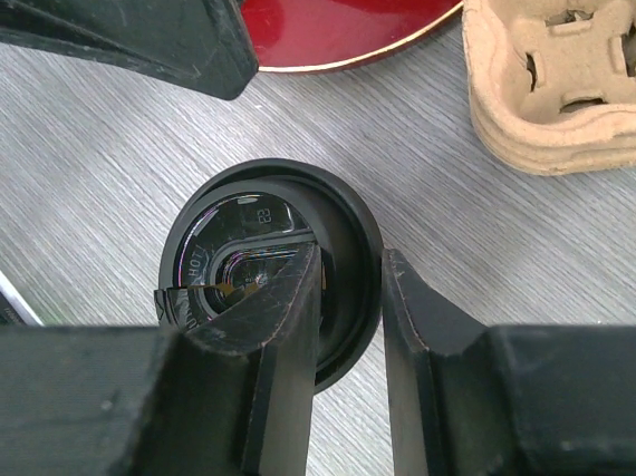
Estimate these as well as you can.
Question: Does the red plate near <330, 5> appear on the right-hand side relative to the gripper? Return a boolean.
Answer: False

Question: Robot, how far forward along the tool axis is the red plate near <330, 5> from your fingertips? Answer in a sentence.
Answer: The red plate near <330, 5> is 0.200 meters ahead.

